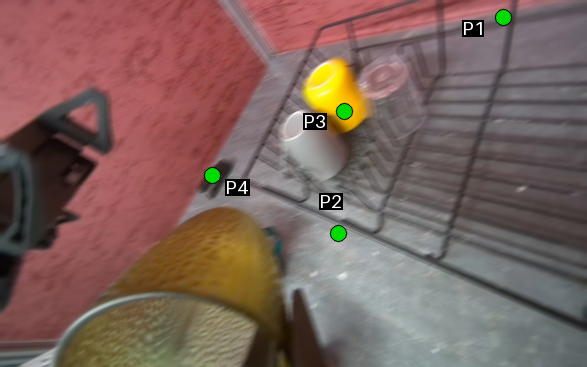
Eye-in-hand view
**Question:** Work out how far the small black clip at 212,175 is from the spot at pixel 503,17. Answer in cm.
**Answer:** 64.1 centimeters

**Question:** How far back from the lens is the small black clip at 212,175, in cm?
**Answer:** 59.2 centimeters

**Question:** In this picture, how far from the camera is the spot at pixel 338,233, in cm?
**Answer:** 37.6 centimeters

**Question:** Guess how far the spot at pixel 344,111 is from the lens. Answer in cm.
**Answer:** 37.3 centimeters

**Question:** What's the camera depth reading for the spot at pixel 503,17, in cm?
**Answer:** 37.1 centimeters

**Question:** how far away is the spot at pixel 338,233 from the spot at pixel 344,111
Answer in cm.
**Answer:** 18.8 centimeters

